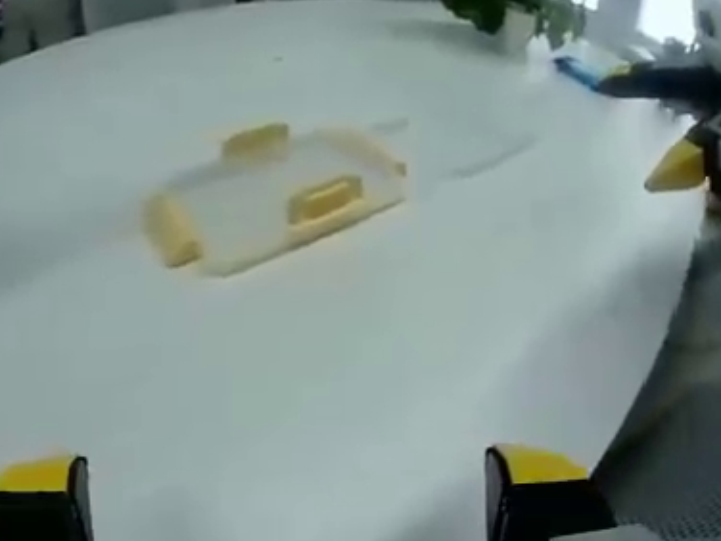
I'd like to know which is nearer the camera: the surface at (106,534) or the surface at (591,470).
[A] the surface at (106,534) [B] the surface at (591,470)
[A] the surface at (106,534)

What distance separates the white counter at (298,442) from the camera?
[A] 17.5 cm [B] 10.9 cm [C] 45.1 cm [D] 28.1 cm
[A] 17.5 cm

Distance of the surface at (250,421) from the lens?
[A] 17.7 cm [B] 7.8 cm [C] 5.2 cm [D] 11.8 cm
[A] 17.7 cm

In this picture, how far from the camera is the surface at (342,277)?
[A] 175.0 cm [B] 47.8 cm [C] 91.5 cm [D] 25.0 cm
[D] 25.0 cm

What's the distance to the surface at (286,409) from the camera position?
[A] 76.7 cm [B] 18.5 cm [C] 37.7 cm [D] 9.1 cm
[B] 18.5 cm

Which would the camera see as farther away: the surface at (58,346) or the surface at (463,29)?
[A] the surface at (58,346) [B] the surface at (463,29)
[B] the surface at (463,29)

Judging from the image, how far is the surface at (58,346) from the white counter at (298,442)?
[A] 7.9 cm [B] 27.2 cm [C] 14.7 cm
[C] 14.7 cm

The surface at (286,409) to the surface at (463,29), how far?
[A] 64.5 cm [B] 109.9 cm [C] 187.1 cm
[B] 109.9 cm

